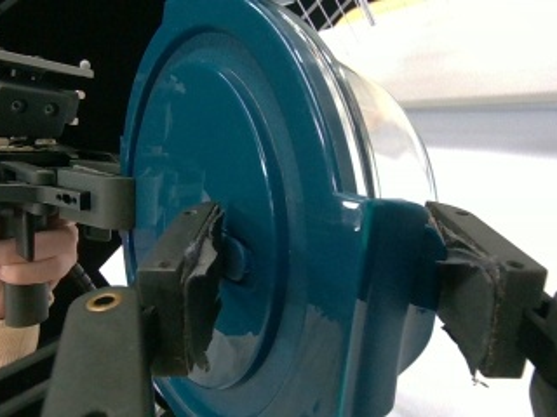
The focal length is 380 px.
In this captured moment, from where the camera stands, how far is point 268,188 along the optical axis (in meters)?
0.08

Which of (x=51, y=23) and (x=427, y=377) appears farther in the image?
(x=51, y=23)

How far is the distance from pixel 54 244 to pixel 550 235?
0.28m

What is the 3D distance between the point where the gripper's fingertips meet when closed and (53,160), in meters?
0.19

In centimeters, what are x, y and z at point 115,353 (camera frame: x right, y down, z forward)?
(-2.2, 1.9, 5.1)

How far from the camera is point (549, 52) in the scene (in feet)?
0.90

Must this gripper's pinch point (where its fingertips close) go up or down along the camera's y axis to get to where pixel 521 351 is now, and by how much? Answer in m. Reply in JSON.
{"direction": "down", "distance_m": 0.019}

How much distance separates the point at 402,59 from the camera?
38.9 cm

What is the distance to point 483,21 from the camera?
1.161ft

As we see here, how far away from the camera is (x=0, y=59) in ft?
0.69

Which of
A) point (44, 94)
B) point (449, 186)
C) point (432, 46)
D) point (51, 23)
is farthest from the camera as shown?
point (51, 23)

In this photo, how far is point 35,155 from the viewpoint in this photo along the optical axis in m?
0.22

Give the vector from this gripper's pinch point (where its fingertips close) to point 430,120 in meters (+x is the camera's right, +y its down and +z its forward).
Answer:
(0.118, -0.082, 0.206)

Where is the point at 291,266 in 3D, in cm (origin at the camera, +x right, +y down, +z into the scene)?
(0.3, 1.3, 8.2)

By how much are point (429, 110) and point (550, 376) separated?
0.30m

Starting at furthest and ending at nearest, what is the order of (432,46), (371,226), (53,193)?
(432,46), (53,193), (371,226)

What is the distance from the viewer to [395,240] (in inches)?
2.55

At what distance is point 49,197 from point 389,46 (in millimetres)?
388

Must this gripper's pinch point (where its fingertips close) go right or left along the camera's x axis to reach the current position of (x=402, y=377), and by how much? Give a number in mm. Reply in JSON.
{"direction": "right", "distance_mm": 54}

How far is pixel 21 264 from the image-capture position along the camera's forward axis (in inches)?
8.67

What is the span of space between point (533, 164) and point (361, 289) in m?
0.23

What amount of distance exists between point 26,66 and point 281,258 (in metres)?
0.22

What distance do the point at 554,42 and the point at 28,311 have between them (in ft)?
1.35

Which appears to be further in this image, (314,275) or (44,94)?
(44,94)

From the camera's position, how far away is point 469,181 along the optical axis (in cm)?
25.6

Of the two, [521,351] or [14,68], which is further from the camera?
[14,68]

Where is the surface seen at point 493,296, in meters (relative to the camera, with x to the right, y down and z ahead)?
(0.037, 0.015, 0.063)
